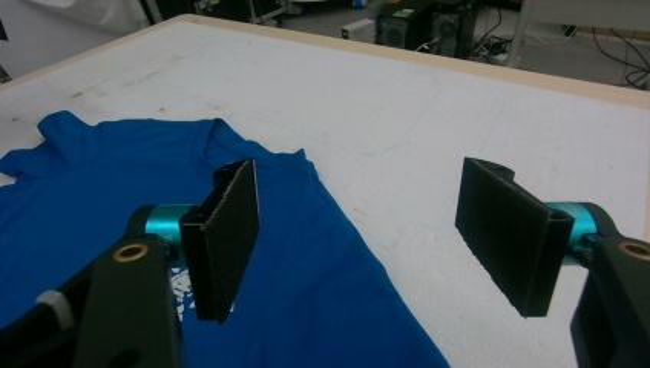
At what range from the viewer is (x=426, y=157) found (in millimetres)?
309

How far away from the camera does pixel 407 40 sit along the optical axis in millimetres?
1562

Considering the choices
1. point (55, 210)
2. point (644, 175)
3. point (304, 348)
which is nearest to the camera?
point (304, 348)

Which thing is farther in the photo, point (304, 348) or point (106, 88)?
point (106, 88)

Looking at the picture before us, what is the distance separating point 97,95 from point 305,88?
30.7 cm

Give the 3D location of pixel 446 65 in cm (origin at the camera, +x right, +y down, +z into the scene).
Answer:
(16.1, -15.6, 43.8)

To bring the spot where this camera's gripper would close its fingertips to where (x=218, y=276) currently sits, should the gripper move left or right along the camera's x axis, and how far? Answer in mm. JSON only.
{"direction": "left", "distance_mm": 33}

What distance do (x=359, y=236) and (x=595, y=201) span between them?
0.184m

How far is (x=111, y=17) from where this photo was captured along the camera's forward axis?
161.6cm

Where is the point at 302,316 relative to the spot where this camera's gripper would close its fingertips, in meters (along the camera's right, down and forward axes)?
(-0.022, 0.076, 0.093)

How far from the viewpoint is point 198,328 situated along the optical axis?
0.206 metres

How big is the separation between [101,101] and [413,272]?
47.3 cm

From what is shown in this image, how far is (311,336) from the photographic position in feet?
0.641

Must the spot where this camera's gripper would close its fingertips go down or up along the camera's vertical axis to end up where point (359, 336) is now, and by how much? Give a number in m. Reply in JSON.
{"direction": "down", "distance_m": 0.082}

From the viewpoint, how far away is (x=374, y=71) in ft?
1.462

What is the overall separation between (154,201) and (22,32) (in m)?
1.735

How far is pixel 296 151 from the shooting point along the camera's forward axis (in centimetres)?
33.4

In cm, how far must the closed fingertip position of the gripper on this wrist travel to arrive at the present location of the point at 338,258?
12.6

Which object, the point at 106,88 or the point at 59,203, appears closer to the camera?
the point at 59,203

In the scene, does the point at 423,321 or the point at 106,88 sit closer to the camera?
the point at 423,321

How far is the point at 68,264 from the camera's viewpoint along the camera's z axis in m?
0.255

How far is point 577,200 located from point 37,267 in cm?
42.2

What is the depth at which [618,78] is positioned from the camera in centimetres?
160.4

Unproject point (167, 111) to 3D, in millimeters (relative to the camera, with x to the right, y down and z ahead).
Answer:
(-200, -92, 423)

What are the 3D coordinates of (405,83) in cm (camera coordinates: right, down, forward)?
(10.0, -12.4, 41.2)

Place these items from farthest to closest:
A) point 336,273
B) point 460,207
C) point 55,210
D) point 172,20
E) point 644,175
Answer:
point 172,20 → point 55,210 → point 644,175 → point 336,273 → point 460,207

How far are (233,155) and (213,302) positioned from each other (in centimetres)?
27.2
